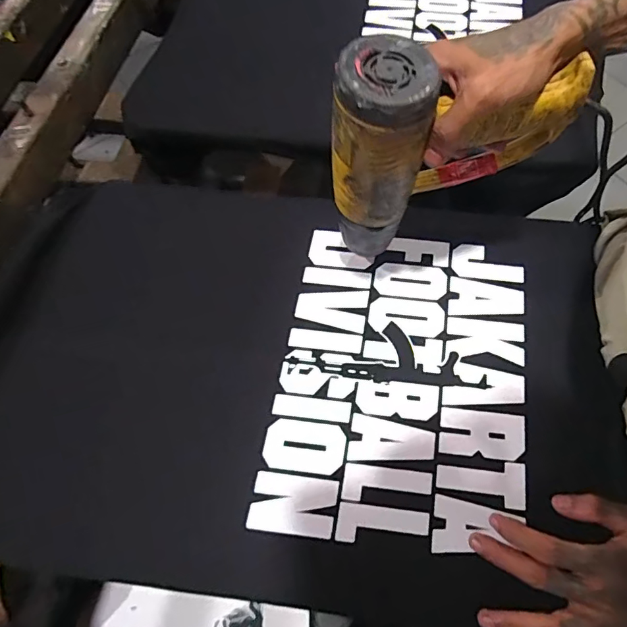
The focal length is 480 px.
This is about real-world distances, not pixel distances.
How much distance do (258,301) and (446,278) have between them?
201 mm

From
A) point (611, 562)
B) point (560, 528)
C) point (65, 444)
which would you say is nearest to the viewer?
point (611, 562)

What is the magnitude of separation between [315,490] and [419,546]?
101mm

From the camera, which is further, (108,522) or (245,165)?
(245,165)

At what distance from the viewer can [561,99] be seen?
1.039 ft

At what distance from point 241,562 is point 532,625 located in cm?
23.3

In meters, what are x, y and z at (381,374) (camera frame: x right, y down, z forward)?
(0.070, 0.058, 0.474)

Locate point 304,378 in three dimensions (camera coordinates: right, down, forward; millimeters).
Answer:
(-4, 61, 485)

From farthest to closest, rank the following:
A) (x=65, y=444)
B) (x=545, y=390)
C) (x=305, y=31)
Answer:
(x=305, y=31) → (x=65, y=444) → (x=545, y=390)

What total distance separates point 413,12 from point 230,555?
729 millimetres

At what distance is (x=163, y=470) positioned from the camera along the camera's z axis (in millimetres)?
463

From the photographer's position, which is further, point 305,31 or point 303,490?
point 305,31

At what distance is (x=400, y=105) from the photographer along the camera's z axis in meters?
0.289

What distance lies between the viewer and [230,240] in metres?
0.541

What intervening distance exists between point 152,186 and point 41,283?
14.9 centimetres

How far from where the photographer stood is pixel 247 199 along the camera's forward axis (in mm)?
574

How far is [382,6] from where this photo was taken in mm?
683

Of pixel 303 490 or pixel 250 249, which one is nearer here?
pixel 303 490

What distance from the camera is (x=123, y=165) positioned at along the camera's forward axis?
2.224 feet

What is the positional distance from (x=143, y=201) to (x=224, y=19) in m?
0.355

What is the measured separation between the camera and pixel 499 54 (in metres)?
0.301

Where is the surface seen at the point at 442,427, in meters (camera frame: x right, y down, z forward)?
(0.124, 0.105, 0.446)

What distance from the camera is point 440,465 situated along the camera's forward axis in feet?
1.422
